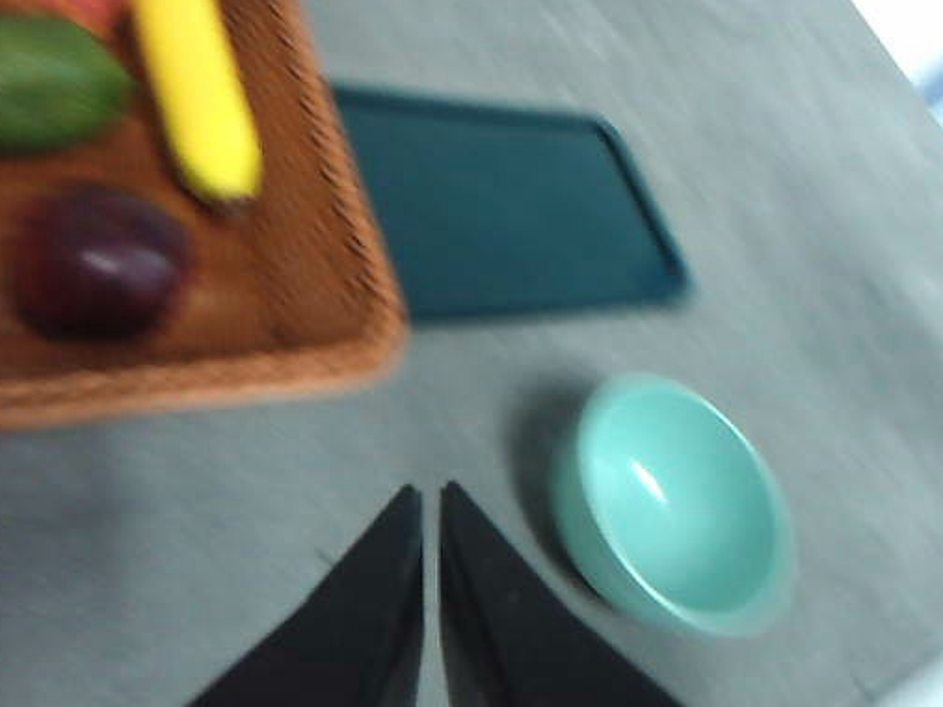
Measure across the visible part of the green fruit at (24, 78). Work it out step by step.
True size ≈ 5.3 cm
Edges: (24, 15), (24, 151)
Size in the image = 151 - 15 = 136 px
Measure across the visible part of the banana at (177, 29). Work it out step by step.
True size ≈ 4.2 cm
Edges: (140, 40), (222, 16)
Size in the image = √((222 - 140)² + (40 - 16)²) = 85 px
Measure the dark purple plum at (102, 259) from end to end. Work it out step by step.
True size ≈ 5.4 cm
Edges: (102, 186), (102, 335)
Size in the image = 335 - 186 = 149 px
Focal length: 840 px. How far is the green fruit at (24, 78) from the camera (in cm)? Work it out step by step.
Distance from the camera = focal length × true size / size in the image = 840 × 5.3 / 136 = 32.7 cm
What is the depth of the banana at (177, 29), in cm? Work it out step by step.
Distance from the camera = focal length × true size / size in the image = 840 × 4.2 / 85 = 41.5 cm
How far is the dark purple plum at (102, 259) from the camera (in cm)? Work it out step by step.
Distance from the camera = focal length × true size / size in the image = 840 × 5.4 / 149 = 30.4 cm
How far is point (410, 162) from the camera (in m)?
0.499
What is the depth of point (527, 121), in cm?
58.1
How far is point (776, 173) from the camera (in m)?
0.730
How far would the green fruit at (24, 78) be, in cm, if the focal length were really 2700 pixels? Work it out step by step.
Distance from the camera = focal length × true size / size in the image = 2700 × 5.3 / 136 = 105.2 cm
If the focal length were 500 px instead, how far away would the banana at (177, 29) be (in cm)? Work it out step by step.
Distance from the camera = focal length × true size / size in the image = 500 × 4.2 / 85 = 24.7 cm
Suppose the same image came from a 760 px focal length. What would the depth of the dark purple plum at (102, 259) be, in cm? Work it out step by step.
Distance from the camera = focal length × true size / size in the image = 760 × 5.4 / 149 = 27.5 cm
